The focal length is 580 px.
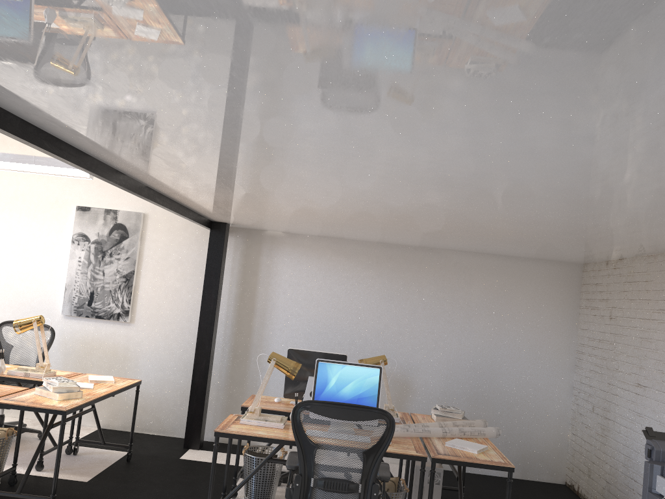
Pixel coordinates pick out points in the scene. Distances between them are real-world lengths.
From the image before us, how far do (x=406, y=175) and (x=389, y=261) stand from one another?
342 centimetres

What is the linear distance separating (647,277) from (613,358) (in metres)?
0.87

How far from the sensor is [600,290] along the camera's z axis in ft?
18.3

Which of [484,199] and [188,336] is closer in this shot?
[484,199]

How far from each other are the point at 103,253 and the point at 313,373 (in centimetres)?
295

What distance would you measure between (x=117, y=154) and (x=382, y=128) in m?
1.62

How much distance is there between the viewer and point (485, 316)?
6.06 metres

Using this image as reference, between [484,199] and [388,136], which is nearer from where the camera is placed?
[388,136]

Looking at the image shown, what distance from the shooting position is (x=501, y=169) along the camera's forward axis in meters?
2.45

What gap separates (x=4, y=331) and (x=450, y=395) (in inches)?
179

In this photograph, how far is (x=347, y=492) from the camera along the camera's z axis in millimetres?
3199

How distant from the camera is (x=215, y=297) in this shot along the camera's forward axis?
5798 millimetres

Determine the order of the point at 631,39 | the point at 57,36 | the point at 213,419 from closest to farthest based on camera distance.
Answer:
the point at 631,39 < the point at 57,36 < the point at 213,419

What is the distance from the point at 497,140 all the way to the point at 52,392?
140 inches

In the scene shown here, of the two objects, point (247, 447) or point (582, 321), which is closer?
point (247, 447)

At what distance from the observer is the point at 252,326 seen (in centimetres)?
613

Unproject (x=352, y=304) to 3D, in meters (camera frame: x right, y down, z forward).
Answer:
(0.21, 0.49, 6.11)

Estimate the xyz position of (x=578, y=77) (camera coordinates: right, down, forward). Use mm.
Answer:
(613, -451, 1437)

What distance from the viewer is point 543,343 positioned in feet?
19.7

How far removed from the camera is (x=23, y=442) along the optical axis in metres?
5.33

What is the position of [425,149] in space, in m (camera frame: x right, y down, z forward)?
(0.36, -0.43, 2.25)

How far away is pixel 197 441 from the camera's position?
5.71m

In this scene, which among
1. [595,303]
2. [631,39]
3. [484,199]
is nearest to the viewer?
[631,39]
